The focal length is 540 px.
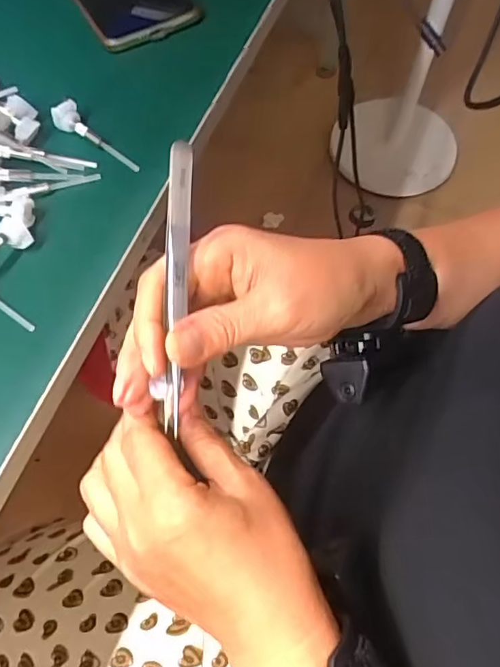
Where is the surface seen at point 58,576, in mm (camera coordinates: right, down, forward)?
(-167, 213, 469)

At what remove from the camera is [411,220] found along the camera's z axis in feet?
4.054

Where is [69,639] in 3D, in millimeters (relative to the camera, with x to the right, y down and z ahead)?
(-146, 247, 432)

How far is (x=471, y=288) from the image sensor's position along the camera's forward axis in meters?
0.330

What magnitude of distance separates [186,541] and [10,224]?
0.204 metres

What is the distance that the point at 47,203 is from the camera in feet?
1.106

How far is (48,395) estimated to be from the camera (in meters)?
0.286

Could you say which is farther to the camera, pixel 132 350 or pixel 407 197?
pixel 407 197

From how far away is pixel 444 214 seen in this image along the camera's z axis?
1276 mm

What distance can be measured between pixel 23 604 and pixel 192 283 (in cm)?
37.0

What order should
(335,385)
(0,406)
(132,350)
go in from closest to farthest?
(132,350), (0,406), (335,385)

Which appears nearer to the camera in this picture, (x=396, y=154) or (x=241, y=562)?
(x=241, y=562)

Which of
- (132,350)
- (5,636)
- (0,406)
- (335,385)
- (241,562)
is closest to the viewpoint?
(241,562)

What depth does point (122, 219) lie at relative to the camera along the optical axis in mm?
339

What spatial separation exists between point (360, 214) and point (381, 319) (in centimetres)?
36.9

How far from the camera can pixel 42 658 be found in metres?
0.432

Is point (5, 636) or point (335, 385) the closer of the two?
point (335, 385)

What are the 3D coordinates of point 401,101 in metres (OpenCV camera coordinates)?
(0.337, -0.515, 1.212)

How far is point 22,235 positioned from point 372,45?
153.8 centimetres

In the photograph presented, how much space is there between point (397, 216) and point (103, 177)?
0.985 meters

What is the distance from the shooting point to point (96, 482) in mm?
269

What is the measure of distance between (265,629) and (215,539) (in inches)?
1.73

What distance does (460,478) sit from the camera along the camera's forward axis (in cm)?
27.2
